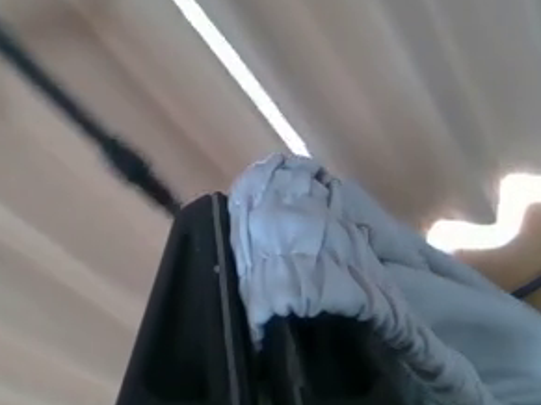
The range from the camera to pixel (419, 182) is 1246 mm.
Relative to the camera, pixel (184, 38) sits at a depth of 866 mm.
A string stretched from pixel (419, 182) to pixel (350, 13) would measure 422 mm.
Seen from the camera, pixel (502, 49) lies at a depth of 1081 mm.
